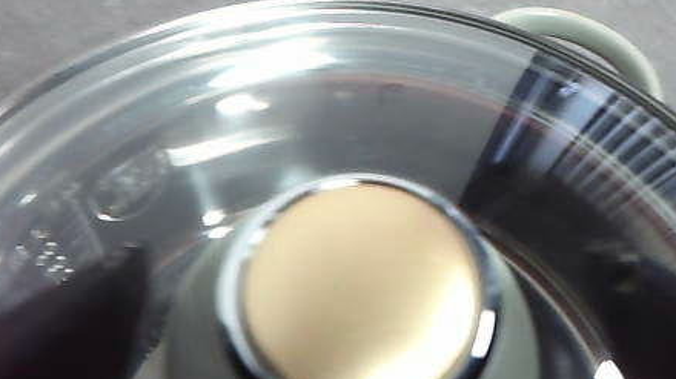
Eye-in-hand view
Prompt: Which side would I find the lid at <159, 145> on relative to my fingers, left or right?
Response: Left.

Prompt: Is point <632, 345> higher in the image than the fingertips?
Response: No.

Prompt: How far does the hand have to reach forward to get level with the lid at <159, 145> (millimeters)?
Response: 71 millimeters.

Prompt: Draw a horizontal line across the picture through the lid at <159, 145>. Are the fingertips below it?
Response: Yes.

